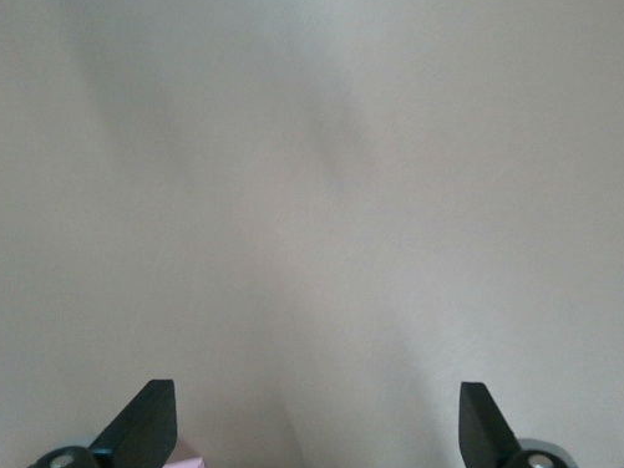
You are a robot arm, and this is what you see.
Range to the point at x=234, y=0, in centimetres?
32 centimetres.
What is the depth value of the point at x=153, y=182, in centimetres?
34 centimetres.
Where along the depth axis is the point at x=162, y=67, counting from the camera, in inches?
13 inches.
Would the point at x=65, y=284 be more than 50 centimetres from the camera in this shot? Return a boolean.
False
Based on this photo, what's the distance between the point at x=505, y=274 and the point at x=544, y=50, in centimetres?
15 centimetres.
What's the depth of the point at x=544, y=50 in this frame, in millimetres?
308 millimetres.
